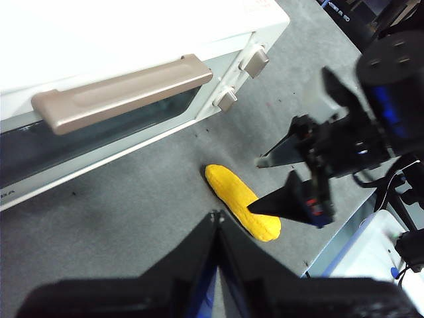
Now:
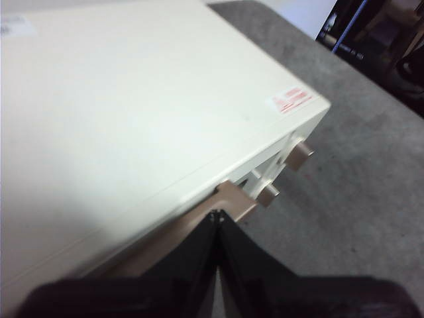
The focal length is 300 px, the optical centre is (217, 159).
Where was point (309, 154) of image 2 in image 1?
[265, 61]
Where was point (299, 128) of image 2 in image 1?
[259, 31]
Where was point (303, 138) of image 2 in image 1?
[263, 48]
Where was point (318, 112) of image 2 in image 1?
[277, 23]
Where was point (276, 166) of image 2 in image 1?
[238, 71]
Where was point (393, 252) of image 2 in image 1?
hidden
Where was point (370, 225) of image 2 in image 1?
hidden
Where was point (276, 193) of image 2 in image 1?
[235, 99]
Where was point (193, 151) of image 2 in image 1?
[167, 21]
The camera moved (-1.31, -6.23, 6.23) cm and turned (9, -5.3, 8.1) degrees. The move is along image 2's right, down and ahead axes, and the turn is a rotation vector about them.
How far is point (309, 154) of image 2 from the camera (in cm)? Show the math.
In image 1: (265, 61)
Lens distortion: small
With the camera's turn undone = (265, 61) rotated by (-9, 5.3, -8.1) degrees = (281, 102)
Parallax in y = 102 - 154 = -52 px
Pixels from centre = 102 - 159 = -57 px
Depth = (focal length * move down - pixels from centre * move ahead) / parallax = (300 * (-6.23) - (-57) * 6.23) / (-52) = (-1869 - (-355.11)) / (-52) = -1513.89 / (-52) = 29.1 cm
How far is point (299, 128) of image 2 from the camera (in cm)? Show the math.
In image 1: (259, 31)
Lens distortion: small
With the camera's turn undone = (259, 31) rotated by (-9, 5.3, -8.1) degrees = (270, 76)
Parallax in y = 76 - 128 = -52 px
Pixels from centre = 76 - 159 = -83 px
Depth = (focal length * move down - pixels from centre * move ahead) / parallax = (300 * (-6.23) - (-83) * 6.23) / (-52) = (-1869 - (-517.09)) / (-52) = -1351.91 / (-52) = 26.0 cm
